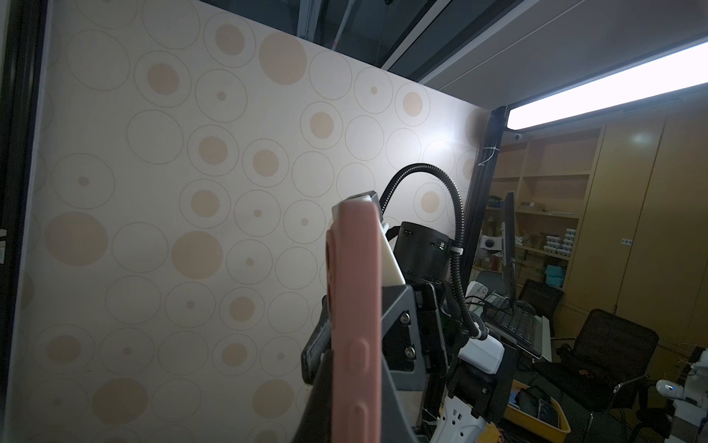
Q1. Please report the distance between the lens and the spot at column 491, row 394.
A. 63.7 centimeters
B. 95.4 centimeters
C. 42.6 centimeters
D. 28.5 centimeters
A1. C.

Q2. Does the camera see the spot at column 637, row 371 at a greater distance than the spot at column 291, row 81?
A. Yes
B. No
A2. A.

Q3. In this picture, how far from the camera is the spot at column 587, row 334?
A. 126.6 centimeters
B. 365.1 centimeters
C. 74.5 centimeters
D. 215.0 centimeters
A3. D.

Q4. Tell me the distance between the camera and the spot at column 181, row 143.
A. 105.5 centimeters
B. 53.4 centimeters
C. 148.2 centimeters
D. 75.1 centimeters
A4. B.

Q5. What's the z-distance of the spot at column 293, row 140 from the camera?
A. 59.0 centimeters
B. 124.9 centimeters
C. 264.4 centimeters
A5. A.

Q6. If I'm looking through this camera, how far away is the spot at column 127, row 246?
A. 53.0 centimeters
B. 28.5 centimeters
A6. A.

